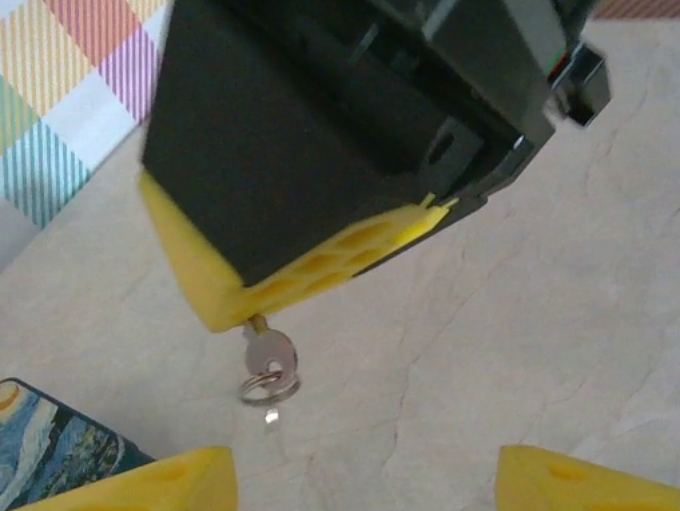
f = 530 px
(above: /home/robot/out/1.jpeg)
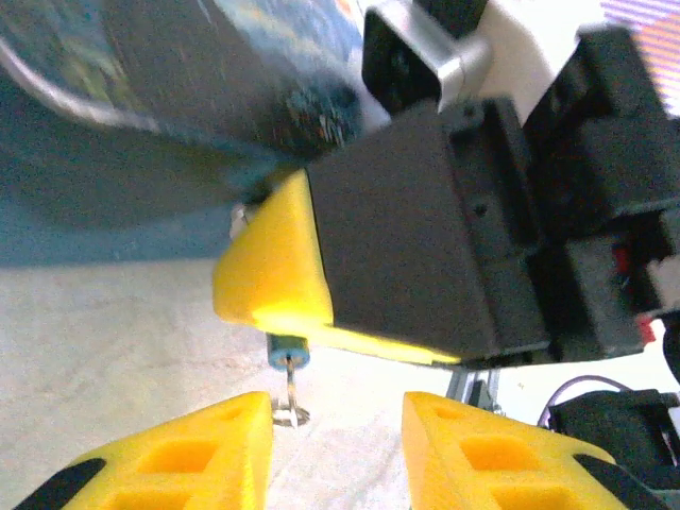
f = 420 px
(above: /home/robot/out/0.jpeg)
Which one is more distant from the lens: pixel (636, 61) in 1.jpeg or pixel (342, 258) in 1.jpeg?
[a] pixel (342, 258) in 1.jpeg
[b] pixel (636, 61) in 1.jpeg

b

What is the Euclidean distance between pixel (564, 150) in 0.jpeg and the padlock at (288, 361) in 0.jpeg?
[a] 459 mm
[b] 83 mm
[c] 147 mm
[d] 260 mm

b

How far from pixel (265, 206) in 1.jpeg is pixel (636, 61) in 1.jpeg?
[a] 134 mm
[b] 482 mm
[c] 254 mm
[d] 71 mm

b

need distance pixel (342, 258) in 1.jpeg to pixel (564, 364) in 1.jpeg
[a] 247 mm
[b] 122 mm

a

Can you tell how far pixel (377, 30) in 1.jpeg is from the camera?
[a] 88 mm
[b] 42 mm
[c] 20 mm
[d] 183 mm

a

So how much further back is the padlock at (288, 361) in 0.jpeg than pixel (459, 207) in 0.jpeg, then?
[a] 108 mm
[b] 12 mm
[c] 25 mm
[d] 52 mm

c

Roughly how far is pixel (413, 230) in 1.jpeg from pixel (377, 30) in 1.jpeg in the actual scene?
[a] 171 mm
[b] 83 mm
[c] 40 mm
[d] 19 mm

c

